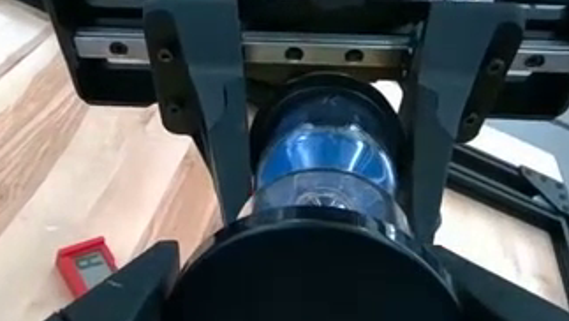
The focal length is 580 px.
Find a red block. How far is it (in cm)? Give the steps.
Pixel: (85, 265)
Endpoints: (61, 278), (110, 250)
Size in the image = √((110 - 61)² + (278 - 250)²) = 56 px
True size ≈ 3.8 cm
Distance = focal length · true size / size in the image = 580 · 3.8 / 56 = 39.4 cm
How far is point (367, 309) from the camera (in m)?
0.079
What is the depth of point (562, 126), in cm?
315.5
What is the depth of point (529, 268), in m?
0.581
